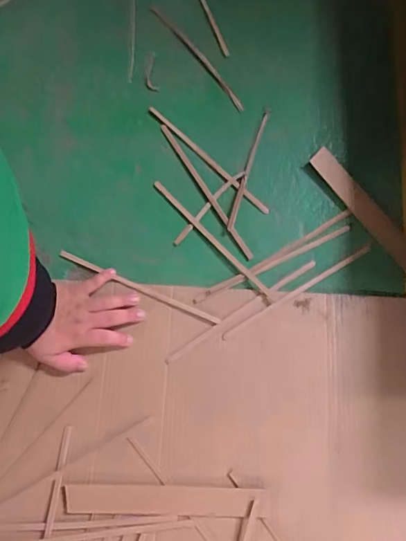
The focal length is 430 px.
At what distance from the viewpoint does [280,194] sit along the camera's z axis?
0.63m

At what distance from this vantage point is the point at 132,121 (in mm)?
643

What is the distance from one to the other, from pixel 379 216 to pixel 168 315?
0.33 meters

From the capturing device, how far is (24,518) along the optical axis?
0.51 meters

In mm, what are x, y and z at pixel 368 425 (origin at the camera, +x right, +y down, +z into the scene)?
(211, 198, 547)

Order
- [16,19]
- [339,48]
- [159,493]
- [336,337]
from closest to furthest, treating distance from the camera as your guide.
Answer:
[159,493], [336,337], [16,19], [339,48]

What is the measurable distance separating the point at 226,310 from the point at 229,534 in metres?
0.27

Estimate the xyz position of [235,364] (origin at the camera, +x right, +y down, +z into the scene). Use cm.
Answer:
(4.2, 12.3, 55.8)

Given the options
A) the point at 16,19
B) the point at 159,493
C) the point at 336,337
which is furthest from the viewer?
the point at 16,19

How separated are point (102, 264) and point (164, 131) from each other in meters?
0.23

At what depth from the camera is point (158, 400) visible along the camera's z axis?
1.810ft

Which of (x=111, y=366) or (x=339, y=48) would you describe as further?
(x=339, y=48)

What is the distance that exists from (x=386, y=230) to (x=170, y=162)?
324 mm

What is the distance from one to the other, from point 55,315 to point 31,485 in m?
0.21

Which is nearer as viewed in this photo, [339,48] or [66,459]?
[66,459]

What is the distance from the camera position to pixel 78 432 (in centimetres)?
53.6

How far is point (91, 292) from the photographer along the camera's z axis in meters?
0.57

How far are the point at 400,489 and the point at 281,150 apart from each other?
45.8 centimetres

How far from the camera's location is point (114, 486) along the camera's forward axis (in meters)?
0.52

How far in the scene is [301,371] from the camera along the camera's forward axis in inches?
21.97

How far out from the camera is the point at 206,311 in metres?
0.57

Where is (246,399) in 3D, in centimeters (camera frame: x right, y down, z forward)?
(5.6, 16.5, 54.8)
